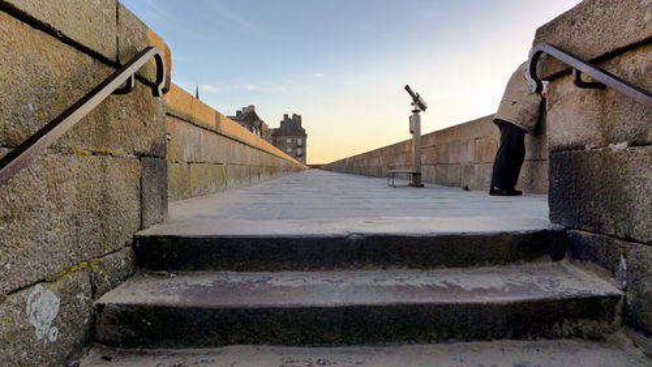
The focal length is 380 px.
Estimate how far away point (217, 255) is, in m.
1.947
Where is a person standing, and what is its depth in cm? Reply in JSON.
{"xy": [514, 129], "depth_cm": 398.6}
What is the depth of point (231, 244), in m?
1.947
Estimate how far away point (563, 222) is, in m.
2.077
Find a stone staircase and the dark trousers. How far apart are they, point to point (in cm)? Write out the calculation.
Stone staircase: pixel (351, 291), depth ~ 177.0 cm
Dark trousers: pixel (509, 156), depth ~ 400.1 cm
Gap in the image plane ~ 198.6 cm
Depth gap = 400.1 - 177.0 = 223.1 cm
Total distance = sqrt(gap in the image plane**2 + depth gap**2) = sqrt(198.6**2 + 223.1**2) = 298.7 cm
